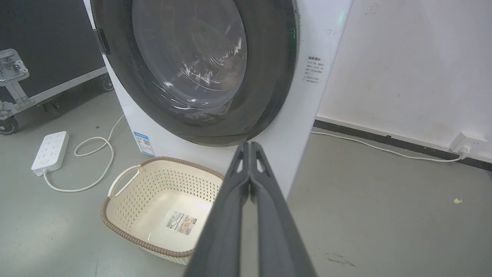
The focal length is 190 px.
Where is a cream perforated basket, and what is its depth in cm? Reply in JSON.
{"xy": [154, 212], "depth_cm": 60.4}
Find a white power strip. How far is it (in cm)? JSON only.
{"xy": [48, 161], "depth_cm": 72.4}
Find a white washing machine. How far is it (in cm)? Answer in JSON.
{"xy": [219, 64], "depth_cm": 43.0}
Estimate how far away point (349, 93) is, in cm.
85.1
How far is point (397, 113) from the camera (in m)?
0.82
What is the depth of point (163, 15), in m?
0.42
